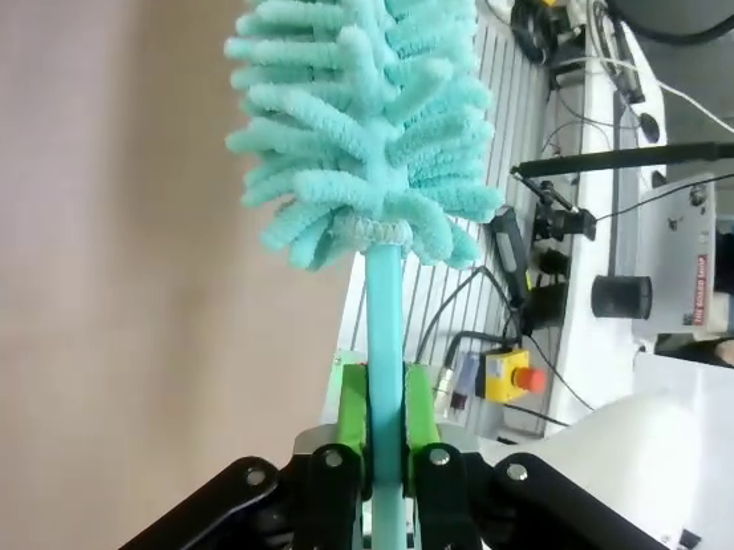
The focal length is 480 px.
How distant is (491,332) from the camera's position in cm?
76.5

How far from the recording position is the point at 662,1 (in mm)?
2415

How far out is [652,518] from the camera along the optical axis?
296mm

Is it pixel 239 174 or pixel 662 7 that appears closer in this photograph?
pixel 239 174

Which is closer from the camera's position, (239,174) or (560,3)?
(239,174)

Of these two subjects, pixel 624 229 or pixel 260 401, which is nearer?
pixel 260 401

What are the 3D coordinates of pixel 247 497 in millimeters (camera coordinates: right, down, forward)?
(-26, 47, 93)

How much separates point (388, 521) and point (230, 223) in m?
0.24

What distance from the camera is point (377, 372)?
12.5 cm

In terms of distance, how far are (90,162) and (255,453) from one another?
0.23 metres

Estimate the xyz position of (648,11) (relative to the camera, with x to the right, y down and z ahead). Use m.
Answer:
(1.877, -1.777, 2.502)

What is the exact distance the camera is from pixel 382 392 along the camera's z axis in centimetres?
12.5

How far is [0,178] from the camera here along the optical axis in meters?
0.22

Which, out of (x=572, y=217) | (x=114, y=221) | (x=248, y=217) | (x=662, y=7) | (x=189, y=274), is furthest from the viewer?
(x=662, y=7)

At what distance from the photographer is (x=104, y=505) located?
259 millimetres

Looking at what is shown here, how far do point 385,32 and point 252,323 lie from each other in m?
0.26

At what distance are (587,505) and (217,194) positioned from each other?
291 millimetres

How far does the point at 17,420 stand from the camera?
22.5 cm

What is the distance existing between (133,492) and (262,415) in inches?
4.40

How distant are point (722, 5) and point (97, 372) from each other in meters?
3.47

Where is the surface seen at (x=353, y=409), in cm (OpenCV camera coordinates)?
(-0.4, 3.5, 12.4)

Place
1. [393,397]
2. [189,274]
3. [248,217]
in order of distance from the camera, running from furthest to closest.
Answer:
1. [248,217]
2. [189,274]
3. [393,397]

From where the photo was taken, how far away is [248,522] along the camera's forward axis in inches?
3.63
